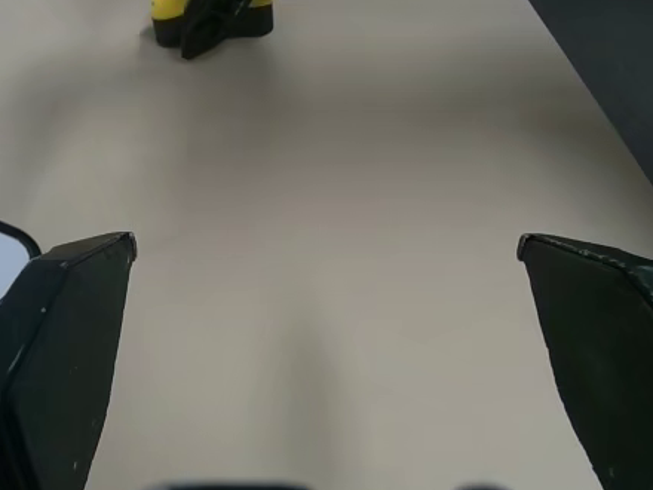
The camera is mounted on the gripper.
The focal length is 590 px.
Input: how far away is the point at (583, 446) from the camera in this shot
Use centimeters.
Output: I'd say 8.7 centimeters.
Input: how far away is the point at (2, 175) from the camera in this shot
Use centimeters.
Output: I'd say 26.5 centimeters.
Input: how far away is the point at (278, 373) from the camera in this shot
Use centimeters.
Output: I'd say 19.7 centimeters.
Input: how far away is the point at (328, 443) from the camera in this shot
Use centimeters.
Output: I'd say 18.2 centimeters.
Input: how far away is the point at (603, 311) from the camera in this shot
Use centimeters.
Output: I'd say 8.2 centimeters.
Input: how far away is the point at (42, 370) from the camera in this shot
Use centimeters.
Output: I'd say 6.3 centimeters.
